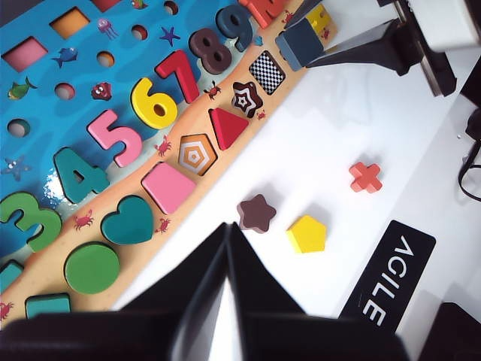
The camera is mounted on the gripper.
How far across, left or right, is the star cut-out near (256, 213) from the jaws (millimetres)? No need to be exact. Use a full sentence.
The sideways correction needed to align the end effector with the star cut-out near (256, 213) is 9 millimeters right.
Report the distance the star cut-out near (256, 213) lies ahead of the fingertips along the gripper's heading. Use millimetres. No need to be exact. Use a full sentence.
Looking down the gripper's axis, the fingertips are behind the star cut-out near (256, 213) by 138 millimeters.
